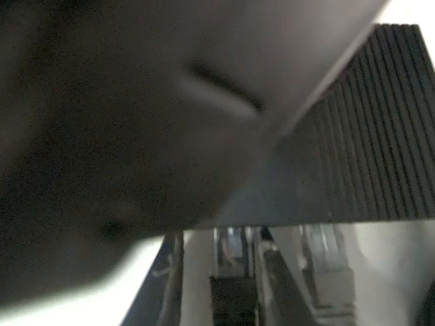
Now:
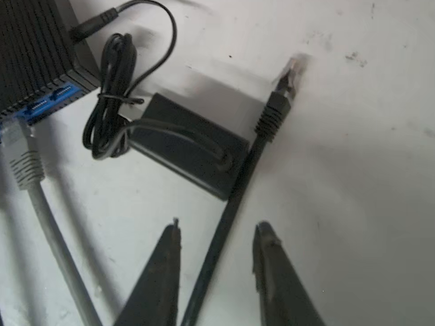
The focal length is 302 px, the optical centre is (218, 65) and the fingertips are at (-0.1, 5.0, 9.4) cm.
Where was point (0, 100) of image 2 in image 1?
[346, 197]
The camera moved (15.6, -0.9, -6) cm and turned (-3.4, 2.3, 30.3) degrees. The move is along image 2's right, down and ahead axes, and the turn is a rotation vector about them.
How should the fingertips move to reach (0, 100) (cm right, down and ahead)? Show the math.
Match in image 1: (346, 197)
Lens distortion: small
With the camera's turn undone = (346, 197) rotated by (3.4, -2.3, -30.3) degrees = (373, 99)
Shift in x = 373 - 0 = 373 px
Pixels from centre = 373 - 218 = 155 px
Depth = (focal length * move right - pixels from centre * move ahead) / shift = (302 * 15.6 - 155 * (-6)) / 373 = (4711.2 - (-930)) / 373 = 5641.2 / 373 = 15.1 cm
Right of the camera = (x - centre x) * depth / focal length = (0 - 218) * 15.1 / 302 = -10.9 cm
Down from the camera = (y - centre y) * depth / focal length = (100 - 65) * 15.1 / 302 = 1.8 cm
Offset = (right, down, depth) - fingertips = (-10.9, 1.8, 15.1) - (-0.1, 5.0, 9.4) = (-10.8, -3.2, 5.7) cm
Is that point where the fingertips would close? no
